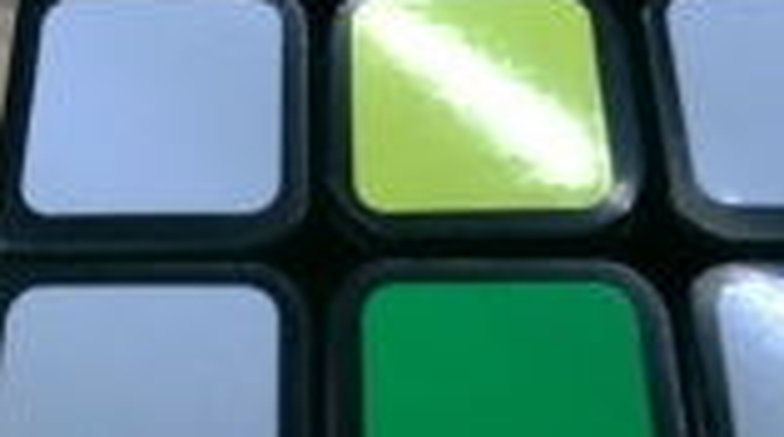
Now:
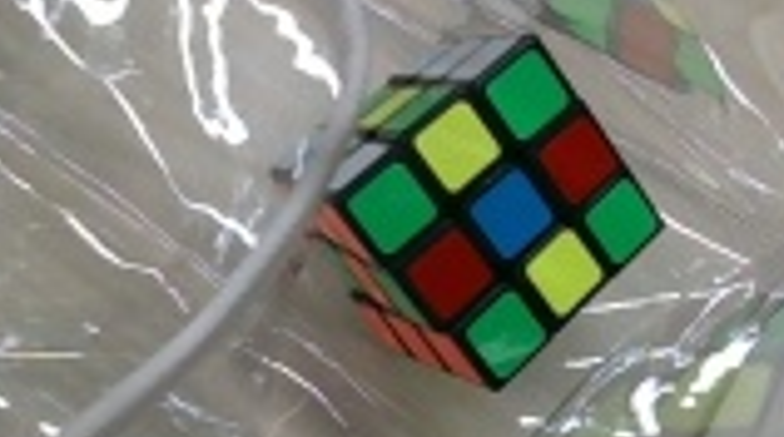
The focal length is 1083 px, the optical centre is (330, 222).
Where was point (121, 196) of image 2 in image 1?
out of view
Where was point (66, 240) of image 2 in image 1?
out of view
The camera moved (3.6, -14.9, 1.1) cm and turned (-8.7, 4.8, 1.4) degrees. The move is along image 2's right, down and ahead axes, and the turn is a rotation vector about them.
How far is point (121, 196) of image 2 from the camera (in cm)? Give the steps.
Match in image 1: out of view, so can't triangulate
Depth ~ 29.1 cm
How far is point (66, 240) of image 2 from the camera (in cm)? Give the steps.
Match in image 1: out of view, so can't triangulate
Depth ~ 28.6 cm
